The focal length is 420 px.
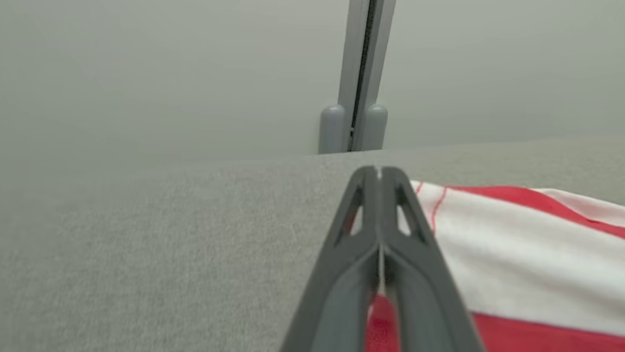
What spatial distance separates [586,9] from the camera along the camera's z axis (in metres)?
0.64

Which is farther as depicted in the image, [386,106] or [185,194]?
[386,106]

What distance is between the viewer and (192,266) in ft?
0.86

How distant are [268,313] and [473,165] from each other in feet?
0.74

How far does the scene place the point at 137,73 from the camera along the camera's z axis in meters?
0.59

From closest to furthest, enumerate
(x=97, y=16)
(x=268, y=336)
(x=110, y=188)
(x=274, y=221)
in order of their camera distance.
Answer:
(x=268, y=336) < (x=274, y=221) < (x=110, y=188) < (x=97, y=16)

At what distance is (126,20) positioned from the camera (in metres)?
0.55

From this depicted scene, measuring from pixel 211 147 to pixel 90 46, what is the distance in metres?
0.21

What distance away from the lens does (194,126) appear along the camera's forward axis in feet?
2.17

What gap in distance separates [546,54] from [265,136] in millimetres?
513

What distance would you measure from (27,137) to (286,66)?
35.7 centimetres

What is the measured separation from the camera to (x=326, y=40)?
0.61m

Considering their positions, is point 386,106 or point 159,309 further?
point 386,106

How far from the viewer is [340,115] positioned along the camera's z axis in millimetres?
690

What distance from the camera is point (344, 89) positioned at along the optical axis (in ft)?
2.19

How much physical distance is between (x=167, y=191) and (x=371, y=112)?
0.44m

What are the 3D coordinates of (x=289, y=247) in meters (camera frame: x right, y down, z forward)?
(-0.013, 0.045, 0.275)

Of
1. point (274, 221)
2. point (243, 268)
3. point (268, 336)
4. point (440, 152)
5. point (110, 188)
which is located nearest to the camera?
point (268, 336)

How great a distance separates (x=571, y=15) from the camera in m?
0.64

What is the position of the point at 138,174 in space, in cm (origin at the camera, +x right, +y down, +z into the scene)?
(-12.7, -0.1, 34.1)

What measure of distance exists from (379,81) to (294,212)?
0.42 m

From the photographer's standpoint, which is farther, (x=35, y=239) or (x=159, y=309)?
(x=35, y=239)

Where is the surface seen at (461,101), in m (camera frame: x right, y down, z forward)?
(0.266, -0.133, 0.721)
